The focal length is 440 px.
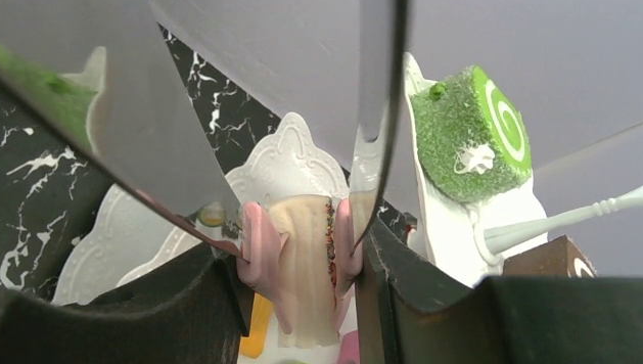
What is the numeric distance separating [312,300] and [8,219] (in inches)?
10.68

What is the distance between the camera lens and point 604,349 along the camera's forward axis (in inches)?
1.23

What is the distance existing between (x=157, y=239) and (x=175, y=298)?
0.30m

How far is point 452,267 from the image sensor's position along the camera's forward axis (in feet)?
0.59

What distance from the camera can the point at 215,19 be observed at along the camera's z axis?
1.575 ft

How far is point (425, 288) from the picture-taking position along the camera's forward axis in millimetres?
79

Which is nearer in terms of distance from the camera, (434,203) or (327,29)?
(434,203)

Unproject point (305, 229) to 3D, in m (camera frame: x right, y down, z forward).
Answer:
(-0.004, 0.013, 0.121)

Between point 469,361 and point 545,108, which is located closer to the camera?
point 469,361

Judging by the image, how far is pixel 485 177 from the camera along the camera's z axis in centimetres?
18.3

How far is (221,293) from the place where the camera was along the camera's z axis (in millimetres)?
99

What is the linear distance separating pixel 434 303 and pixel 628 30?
0.52m

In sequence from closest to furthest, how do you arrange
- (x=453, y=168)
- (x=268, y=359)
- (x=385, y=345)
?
(x=385, y=345) < (x=453, y=168) < (x=268, y=359)

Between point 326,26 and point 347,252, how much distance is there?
0.41 metres

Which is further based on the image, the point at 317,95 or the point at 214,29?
the point at 317,95

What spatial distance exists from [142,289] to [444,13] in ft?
1.49

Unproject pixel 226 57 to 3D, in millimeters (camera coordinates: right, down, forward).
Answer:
(-109, -143, 507)

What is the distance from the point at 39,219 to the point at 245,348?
0.19 meters

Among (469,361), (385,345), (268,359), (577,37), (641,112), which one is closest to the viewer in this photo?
(469,361)

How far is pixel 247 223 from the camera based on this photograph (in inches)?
4.55

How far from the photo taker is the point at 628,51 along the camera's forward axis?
0.47 meters

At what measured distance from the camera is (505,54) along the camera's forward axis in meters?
0.48

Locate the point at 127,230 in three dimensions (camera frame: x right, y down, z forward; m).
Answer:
(-0.145, 0.036, 0.334)
